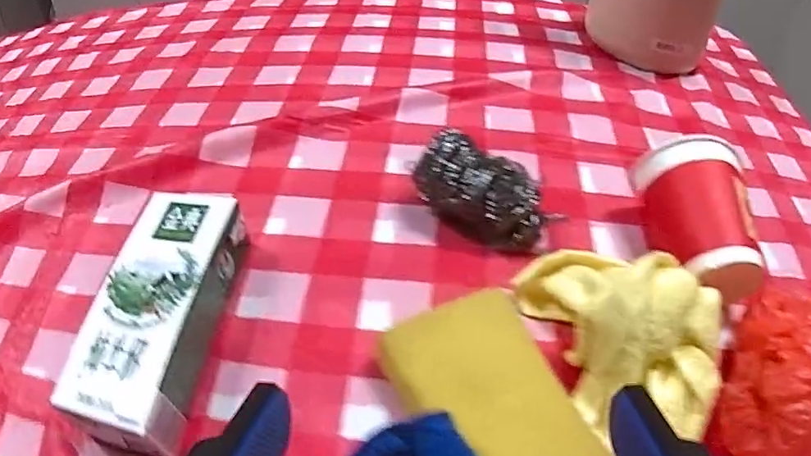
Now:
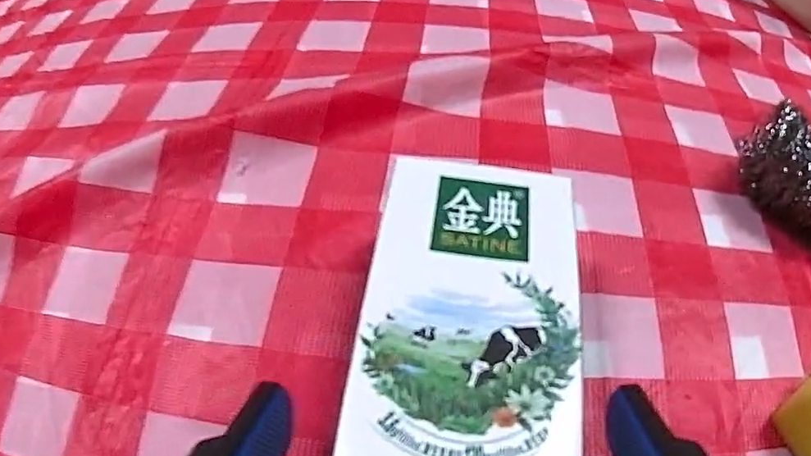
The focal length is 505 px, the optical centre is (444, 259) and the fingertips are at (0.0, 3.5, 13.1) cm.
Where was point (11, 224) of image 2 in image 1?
out of view
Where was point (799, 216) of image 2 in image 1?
[461, 215]
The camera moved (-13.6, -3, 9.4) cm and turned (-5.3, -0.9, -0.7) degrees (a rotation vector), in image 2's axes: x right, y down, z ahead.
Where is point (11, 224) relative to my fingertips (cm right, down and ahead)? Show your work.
Same point in image 1: out of view, so can't triangulate
Depth by eye ≈ 14.8 cm
Right of the camera ≈ -17.6 cm
Down from the camera ≈ -1.4 cm
From the fingertips = (right, down, depth) − fingertips = (-17.6, -1.4, 14.8) − (0.0, 3.5, 13.1) = (-17.6, -4.9, 1.7) cm
Is that point where the fingertips would close? no
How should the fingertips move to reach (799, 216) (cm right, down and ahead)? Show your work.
Same point in image 1: (461, 215)
Lens distortion: too large to triangulate
Depth by eye ≈ 17.1 cm
Right of the camera ≈ 14.7 cm
Down from the camera ≈ -1.8 cm
From the fingertips = (right, down, depth) − fingertips = (14.7, -1.8, 17.1) − (0.0, 3.5, 13.1) = (14.7, -5.3, 4.0) cm
Is that point where the fingertips would close? no
